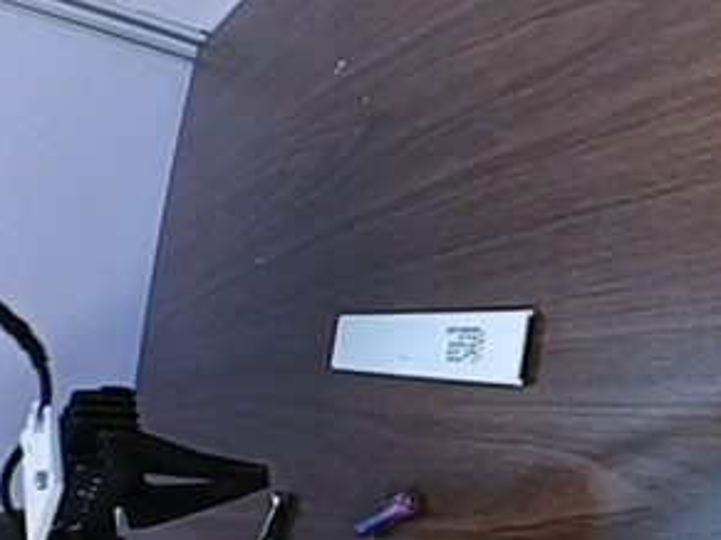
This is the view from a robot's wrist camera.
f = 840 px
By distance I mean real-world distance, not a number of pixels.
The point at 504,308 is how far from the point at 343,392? 12.7 centimeters
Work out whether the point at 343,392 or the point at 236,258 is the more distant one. the point at 236,258
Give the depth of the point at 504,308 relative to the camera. 33.3 centimeters
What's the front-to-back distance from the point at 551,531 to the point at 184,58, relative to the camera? 65.3 centimeters
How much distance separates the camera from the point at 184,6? 85.0 centimeters
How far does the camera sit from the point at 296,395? 47.8 centimeters
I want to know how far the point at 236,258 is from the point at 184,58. 41.3 centimeters
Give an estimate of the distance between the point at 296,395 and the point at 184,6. 53.3 centimeters
